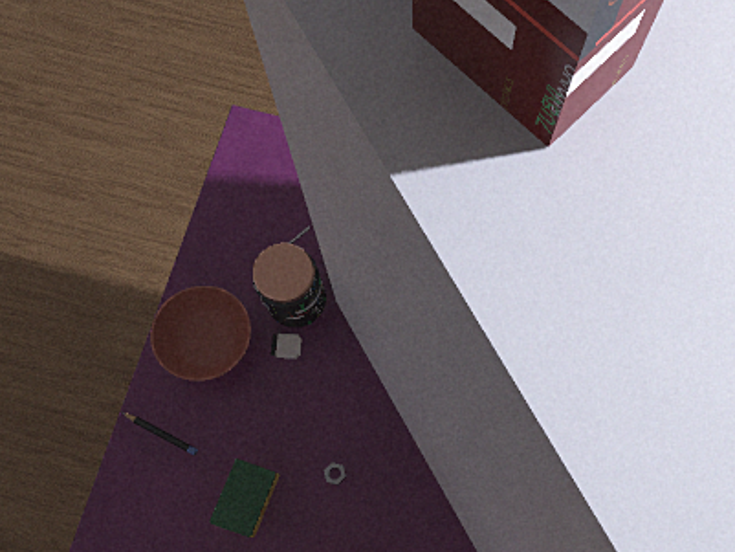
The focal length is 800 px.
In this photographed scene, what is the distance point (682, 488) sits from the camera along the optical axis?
315 mm

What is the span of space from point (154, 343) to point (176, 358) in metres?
0.039

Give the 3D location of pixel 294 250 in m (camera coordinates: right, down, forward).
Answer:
(-0.092, -0.032, 1.044)

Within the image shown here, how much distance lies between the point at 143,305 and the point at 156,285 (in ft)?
0.200

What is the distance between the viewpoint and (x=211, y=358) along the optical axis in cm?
113.1

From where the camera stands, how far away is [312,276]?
1033 millimetres

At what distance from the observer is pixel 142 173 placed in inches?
88.66

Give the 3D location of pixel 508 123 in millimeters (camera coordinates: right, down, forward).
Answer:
(66, -71, 373)

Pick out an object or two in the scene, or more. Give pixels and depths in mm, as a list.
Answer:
- bowl [200, 332]: 1144 mm
- sponge [244, 497]: 1040 mm
- jar [288, 285]: 1030 mm

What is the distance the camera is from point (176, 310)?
1.131 metres

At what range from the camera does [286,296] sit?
1.025 m

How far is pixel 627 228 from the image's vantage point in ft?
1.159

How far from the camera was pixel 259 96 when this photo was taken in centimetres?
231.2
